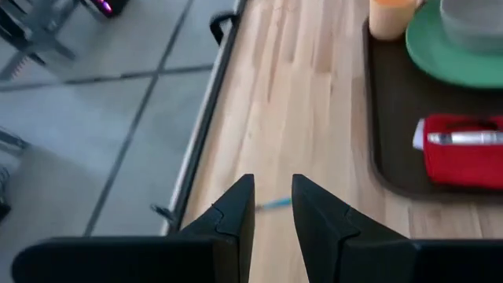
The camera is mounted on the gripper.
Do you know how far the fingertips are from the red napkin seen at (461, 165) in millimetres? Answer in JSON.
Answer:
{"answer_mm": 421}
